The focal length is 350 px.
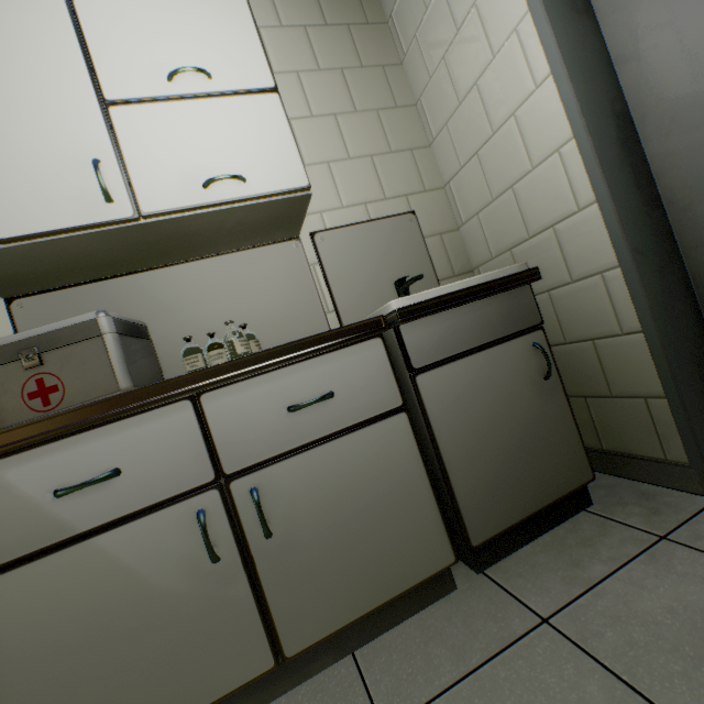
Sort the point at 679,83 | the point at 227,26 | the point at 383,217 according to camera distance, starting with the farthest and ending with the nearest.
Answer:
the point at 383,217 > the point at 227,26 > the point at 679,83

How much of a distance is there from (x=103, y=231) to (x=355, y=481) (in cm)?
115

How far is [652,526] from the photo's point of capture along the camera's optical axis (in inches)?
46.2

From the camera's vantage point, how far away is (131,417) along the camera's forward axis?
3.10 feet

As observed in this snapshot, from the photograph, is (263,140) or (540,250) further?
(540,250)

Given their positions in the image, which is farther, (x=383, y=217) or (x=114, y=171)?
(x=383, y=217)

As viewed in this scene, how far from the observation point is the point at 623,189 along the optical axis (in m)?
1.24

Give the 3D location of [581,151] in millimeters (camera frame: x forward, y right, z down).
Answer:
(1265, 824, -721)

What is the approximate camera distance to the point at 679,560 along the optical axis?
3.32ft

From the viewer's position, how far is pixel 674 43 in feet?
3.73

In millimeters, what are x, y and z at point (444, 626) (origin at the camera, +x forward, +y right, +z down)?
(1056, 279, 823)

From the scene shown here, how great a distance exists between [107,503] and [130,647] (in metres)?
0.36

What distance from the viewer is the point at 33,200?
1076 millimetres

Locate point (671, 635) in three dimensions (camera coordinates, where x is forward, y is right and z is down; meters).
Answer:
(0.82, 0.75, 0.66)

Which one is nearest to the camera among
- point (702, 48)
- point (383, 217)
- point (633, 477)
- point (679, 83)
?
point (702, 48)

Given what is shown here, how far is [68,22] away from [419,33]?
61.0 inches

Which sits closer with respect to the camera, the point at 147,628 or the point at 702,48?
the point at 147,628

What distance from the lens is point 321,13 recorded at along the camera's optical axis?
1.90m

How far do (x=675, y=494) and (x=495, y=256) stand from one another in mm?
1221

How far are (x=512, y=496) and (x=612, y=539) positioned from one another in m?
0.33

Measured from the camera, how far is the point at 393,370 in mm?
1166

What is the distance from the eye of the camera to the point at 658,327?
121 centimetres

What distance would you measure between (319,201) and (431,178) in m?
0.68
